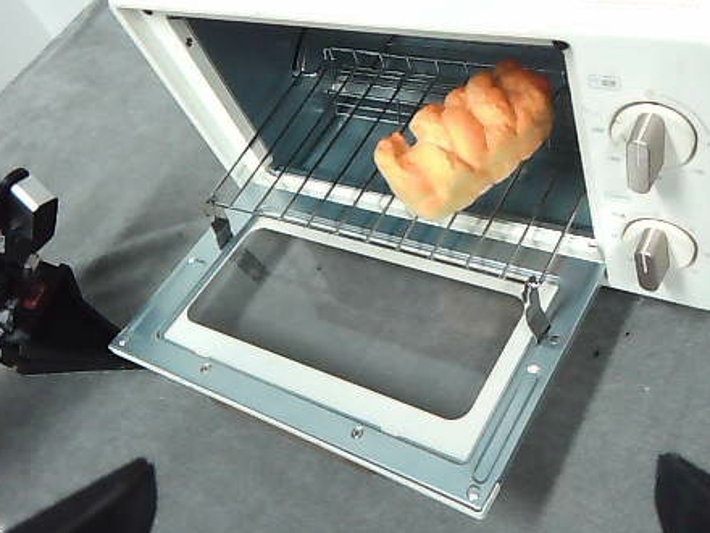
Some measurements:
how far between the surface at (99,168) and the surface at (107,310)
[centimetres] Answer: 18.8
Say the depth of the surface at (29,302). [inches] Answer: 18.8
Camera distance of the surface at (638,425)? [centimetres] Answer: 38.7
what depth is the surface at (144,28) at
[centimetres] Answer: 46.2
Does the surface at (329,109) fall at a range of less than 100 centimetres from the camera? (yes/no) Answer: yes
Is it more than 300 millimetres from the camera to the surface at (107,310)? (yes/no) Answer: yes
